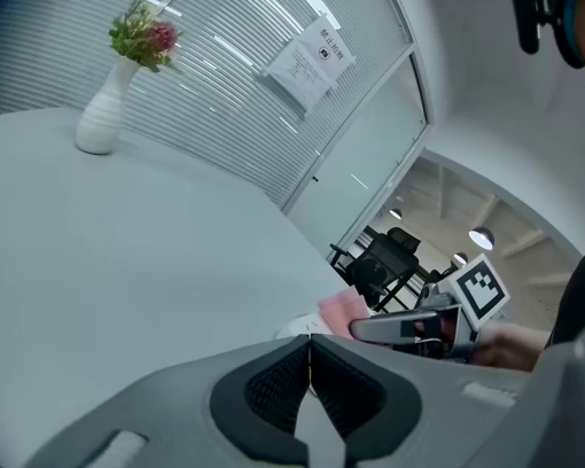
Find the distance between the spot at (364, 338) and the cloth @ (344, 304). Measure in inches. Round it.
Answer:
approx. 2 inches
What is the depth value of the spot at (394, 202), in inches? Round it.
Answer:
approx. 192 inches
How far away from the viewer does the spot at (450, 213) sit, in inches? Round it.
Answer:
approx. 144 inches
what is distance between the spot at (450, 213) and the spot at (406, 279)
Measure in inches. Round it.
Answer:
approx. 161 inches
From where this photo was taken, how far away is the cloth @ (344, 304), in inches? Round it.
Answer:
approx. 8 inches
